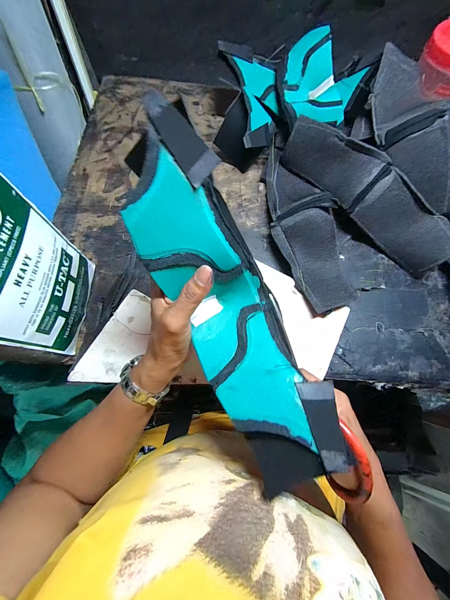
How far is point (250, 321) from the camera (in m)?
0.163
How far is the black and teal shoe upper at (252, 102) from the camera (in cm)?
43.4
